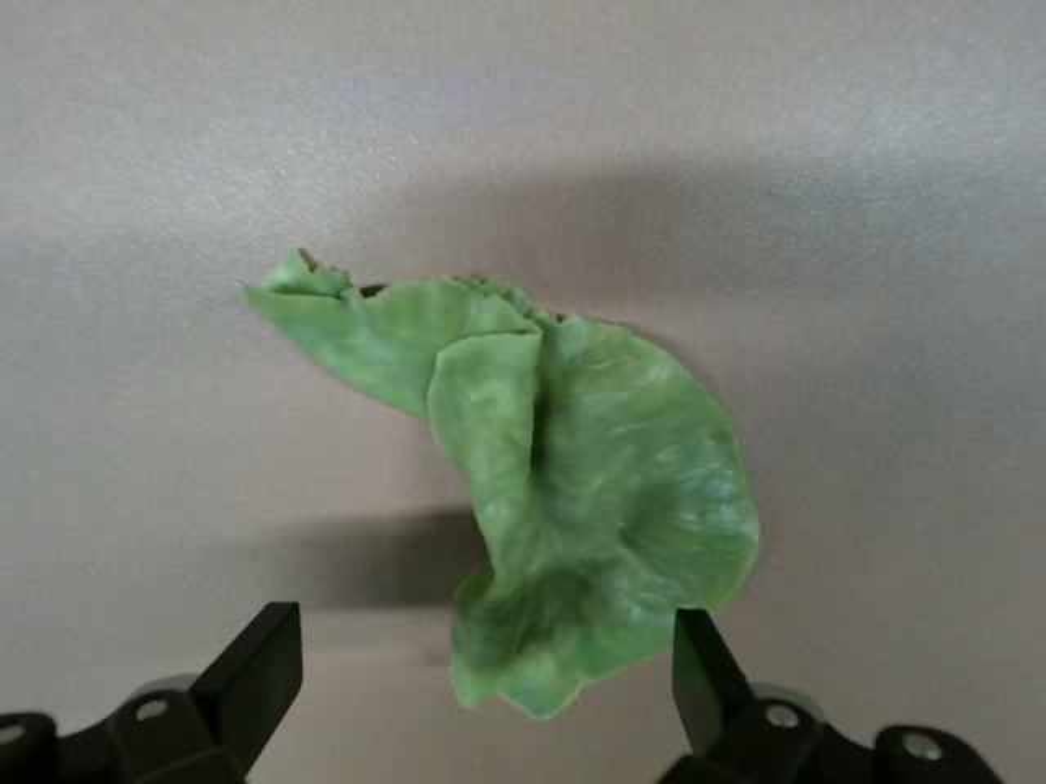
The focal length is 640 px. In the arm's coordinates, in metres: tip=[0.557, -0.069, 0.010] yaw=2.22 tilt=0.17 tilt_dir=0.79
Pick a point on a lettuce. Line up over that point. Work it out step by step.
Lettuce: at (594, 453)
Going straight down, the gripper lands at: (488, 638)
Offset right in the picture ≈ 0.028 m
Offset up in the picture ≈ 0.047 m
Picture right, in the arm's axes = (cos(yaw), sin(yaw)) = (cos(2.22), sin(2.22)) = (-0.605, 0.797)
Picture up, in the arm's axes = (-sin(yaw), cos(yaw)) = (-0.797, -0.605)
Move = offset right · picture right + offset up · picture up = 0.028 · (-0.605, 0.797) + 0.047 · (-0.797, -0.605) = (-0.054, -0.006) m
Goal = tip + move = (0.557, -0.069) + (-0.054, -0.006) = (0.503, -0.075) m
Length of the move = √((-0.054)² + (-0.006)²) = 0.054 m
Lined up before the move (within 0.02 m)? 0.054 ≥ 0.02, so no
